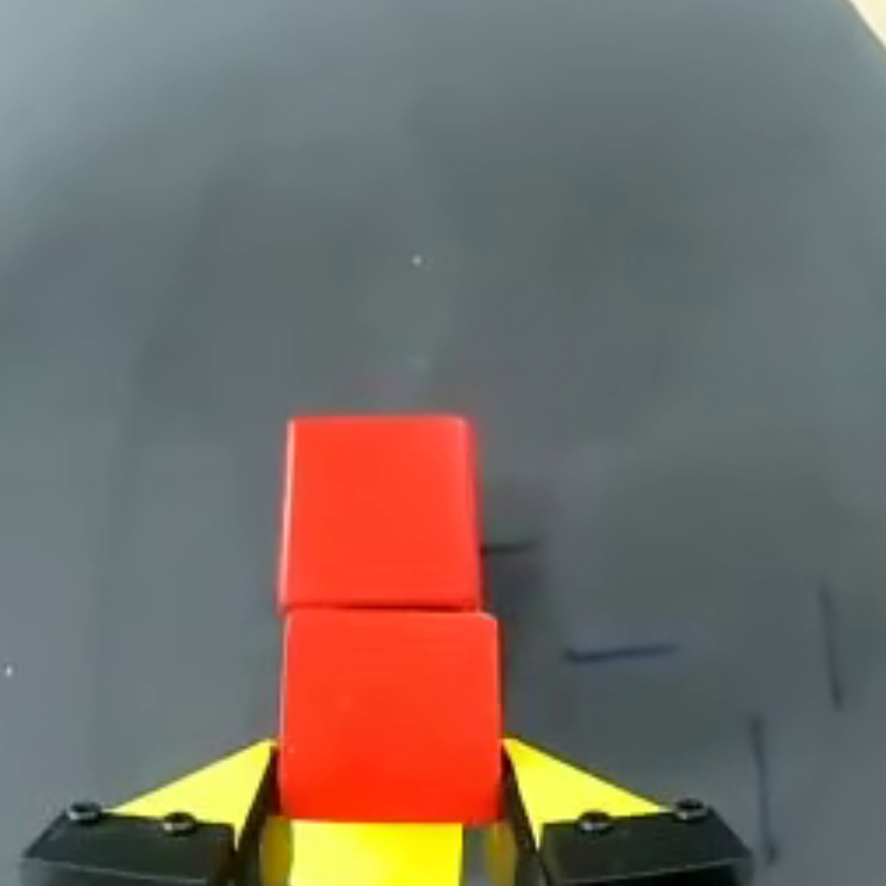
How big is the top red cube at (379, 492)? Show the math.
Real span ≈ 2.9 cm
Edges: (379, 418), (379, 607)
Span in pixels = 607 − 418 = 189 px
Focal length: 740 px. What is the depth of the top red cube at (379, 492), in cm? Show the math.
Depth = focal length × real span ÷ span in pixels = 740 × 2.9 ÷ 189 = 11.4 cm
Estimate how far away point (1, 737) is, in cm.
20.7
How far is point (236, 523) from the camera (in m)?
0.24
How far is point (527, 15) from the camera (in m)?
0.34
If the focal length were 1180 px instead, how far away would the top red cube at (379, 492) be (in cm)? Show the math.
Depth = focal length × real span ÷ span in pixels = 1180 × 2.9 ÷ 189 = 18.1 cm
